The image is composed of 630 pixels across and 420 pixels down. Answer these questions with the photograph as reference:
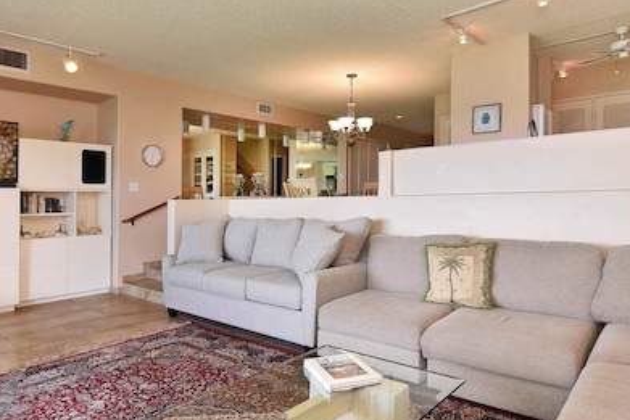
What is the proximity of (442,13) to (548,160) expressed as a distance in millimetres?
1626

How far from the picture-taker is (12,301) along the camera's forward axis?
14.6 ft

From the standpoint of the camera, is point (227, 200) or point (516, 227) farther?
point (227, 200)

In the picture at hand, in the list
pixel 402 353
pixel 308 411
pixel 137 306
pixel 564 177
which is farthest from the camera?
pixel 137 306

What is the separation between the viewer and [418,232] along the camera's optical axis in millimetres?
3739

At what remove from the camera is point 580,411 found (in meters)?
1.49

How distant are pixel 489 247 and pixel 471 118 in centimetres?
230

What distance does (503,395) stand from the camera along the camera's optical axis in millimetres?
2270

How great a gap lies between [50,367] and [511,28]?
4751 millimetres

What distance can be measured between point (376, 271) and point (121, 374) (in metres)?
1.90

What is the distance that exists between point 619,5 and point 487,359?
334 centimetres

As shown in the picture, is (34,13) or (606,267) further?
(34,13)

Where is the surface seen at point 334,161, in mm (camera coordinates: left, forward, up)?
(-513, 12069, 1305)

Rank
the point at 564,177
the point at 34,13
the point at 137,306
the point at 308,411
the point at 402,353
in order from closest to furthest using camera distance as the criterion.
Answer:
the point at 308,411
the point at 402,353
the point at 564,177
the point at 34,13
the point at 137,306

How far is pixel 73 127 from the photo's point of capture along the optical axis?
557cm

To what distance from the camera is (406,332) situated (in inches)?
98.6

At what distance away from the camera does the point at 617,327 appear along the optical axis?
2.35 meters

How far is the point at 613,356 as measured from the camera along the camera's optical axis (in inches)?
77.8

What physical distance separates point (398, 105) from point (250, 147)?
4926mm

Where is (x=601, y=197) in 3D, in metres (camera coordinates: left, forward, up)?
(-1.87, 2.95, 0.08)

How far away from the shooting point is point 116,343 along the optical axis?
3470 mm

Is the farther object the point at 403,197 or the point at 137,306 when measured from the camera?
the point at 137,306

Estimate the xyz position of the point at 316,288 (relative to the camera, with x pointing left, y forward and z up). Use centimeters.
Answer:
(-1, 305, -54)
